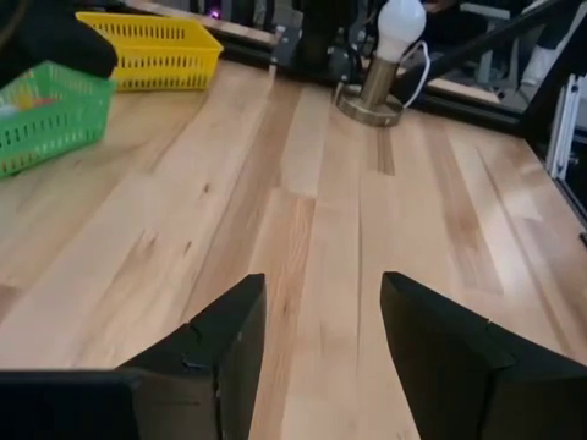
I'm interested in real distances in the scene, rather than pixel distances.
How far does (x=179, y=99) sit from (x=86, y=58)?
0.220 metres

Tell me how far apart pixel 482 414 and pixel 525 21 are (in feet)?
2.039

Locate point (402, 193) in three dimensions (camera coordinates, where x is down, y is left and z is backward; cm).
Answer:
(-2.9, -12.0, -43.5)

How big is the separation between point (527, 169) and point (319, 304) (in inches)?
16.61

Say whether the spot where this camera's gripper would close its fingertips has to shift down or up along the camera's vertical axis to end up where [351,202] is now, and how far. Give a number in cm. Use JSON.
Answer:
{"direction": "up", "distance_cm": 3.8}

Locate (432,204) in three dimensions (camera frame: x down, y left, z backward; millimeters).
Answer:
(-16, -150, -430)

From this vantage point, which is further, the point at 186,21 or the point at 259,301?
the point at 186,21

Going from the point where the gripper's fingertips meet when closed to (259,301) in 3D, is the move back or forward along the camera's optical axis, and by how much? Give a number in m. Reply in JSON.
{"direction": "back", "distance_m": 0.019}

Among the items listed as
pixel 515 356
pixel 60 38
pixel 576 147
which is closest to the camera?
pixel 515 356

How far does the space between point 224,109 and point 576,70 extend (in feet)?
1.622

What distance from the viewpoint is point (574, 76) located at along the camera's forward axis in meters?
0.561

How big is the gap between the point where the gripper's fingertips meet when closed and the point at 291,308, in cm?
18.2

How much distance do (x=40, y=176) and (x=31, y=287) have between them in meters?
0.122

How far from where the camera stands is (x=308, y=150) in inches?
18.14

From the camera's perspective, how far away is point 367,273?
1.083ft

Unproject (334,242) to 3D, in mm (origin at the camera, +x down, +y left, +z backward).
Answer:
(20, -36, -349)

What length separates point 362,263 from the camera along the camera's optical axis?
0.338m

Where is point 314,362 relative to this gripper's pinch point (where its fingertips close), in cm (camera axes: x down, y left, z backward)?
(7.3, -0.4, -14.8)

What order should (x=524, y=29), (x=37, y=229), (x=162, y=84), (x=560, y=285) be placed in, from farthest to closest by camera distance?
(x=524, y=29), (x=162, y=84), (x=560, y=285), (x=37, y=229)

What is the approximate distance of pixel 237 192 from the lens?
37.3 cm

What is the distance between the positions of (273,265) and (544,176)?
1.446ft

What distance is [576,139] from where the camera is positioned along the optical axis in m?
0.627

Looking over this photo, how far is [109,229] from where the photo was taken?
306 mm

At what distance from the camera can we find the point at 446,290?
0.335m

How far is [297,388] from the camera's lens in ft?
0.793

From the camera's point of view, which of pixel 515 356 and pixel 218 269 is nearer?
pixel 515 356

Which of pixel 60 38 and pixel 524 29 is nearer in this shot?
pixel 60 38
